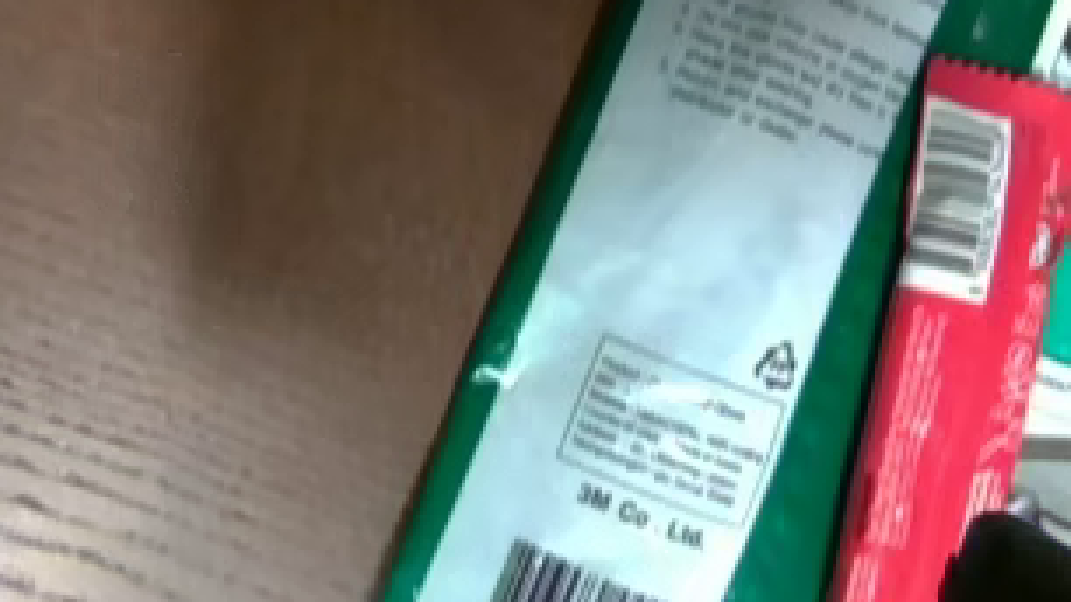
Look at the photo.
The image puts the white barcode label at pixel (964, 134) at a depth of 195 mm.
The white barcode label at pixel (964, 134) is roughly 15 mm across.
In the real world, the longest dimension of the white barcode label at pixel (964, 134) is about 31 mm.
